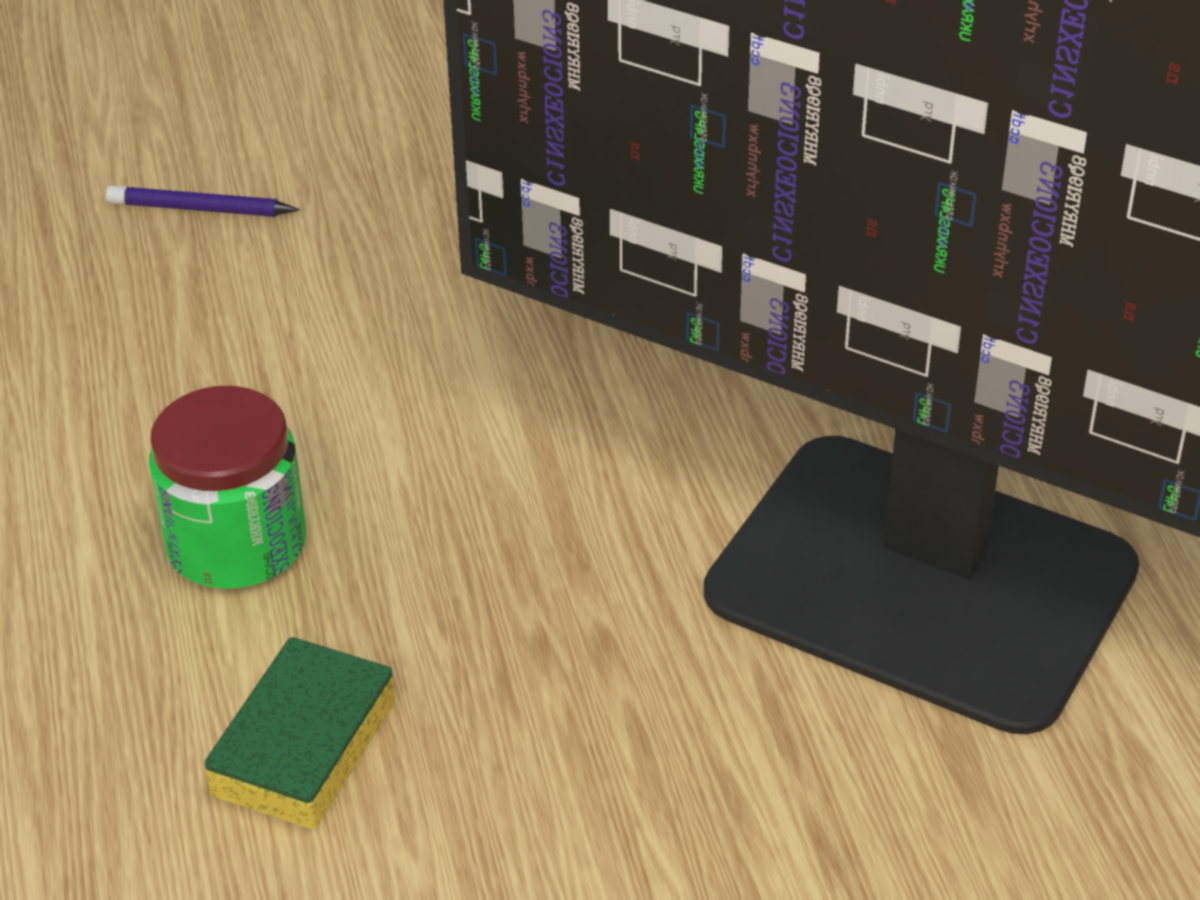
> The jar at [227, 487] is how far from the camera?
The camera is 1.3 m from the jar at [227, 487].
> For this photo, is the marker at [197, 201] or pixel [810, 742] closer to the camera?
Looks like pixel [810, 742].
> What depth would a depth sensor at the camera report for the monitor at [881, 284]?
1.3 m, roughly.
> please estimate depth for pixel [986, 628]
About 1.4 m.
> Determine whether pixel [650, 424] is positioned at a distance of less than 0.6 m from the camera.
nope
